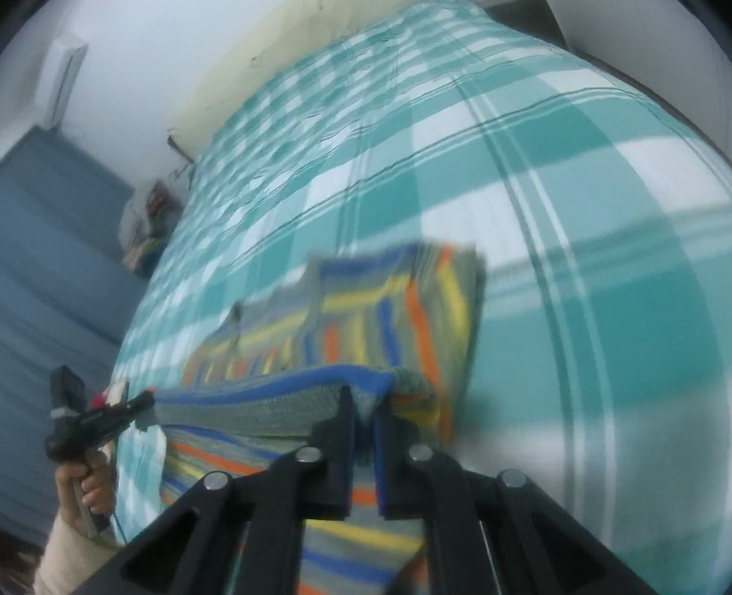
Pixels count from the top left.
In the depth comparison of pixel <475, 155> and pixel <369, 347>, the closer one is pixel <369, 347>.
Pixel <329, 95> lies at roughly 33 inches from the camera.
The depth at pixel <320, 472> is 3 inches.
The photo places pixel <423, 483> at a depth of 3 inches.
When pixel <300, 109> and pixel <148, 433> are compared by camera distance, the farther is pixel <300, 109>.
